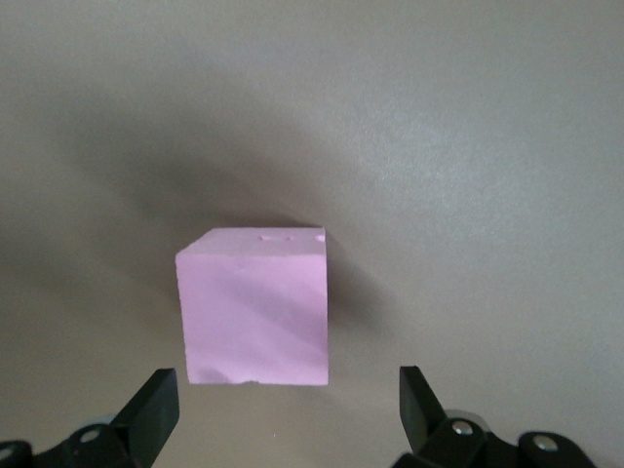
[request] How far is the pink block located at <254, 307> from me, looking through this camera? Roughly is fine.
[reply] 152 millimetres.
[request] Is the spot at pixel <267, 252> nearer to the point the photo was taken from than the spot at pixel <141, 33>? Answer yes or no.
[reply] Yes.
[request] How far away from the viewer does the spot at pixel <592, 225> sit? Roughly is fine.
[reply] 199 millimetres.
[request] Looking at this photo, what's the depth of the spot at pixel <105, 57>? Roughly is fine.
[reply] 193 millimetres.
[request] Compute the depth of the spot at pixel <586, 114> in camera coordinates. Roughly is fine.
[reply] 188 millimetres.
